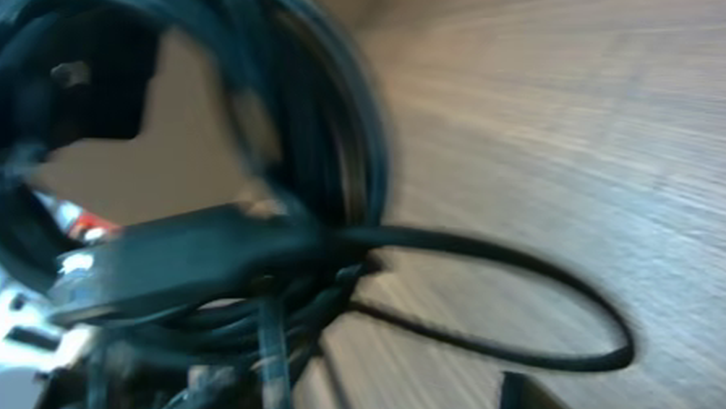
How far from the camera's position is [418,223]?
0.43 meters

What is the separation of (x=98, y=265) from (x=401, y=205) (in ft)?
1.24

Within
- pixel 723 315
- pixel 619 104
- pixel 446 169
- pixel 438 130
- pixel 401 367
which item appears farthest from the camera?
pixel 438 130

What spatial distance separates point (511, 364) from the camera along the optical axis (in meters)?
0.28

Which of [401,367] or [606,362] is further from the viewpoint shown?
[401,367]

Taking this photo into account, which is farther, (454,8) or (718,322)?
(454,8)

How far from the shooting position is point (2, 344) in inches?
86.75

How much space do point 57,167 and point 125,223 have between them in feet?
0.44

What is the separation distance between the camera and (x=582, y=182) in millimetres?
310

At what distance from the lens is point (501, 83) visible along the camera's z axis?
0.44m

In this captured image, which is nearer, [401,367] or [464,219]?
[401,367]

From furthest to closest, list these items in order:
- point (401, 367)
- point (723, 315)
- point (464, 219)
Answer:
1. point (464, 219)
2. point (401, 367)
3. point (723, 315)

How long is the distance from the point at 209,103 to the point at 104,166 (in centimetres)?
19.9

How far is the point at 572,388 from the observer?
0.25 metres

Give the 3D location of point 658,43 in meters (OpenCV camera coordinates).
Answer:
(0.186, -0.101, 0.320)

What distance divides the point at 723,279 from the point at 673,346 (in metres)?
0.04

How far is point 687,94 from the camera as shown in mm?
281

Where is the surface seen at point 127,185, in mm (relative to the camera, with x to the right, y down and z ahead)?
(-392, -31, 894)

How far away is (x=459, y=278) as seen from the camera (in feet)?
1.16

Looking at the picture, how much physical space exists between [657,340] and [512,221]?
0.13 meters

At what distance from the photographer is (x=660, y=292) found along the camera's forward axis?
236 millimetres

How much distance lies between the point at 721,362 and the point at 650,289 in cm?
4.6

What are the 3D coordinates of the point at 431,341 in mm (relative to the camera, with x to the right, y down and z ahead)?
(45, 90, 342)
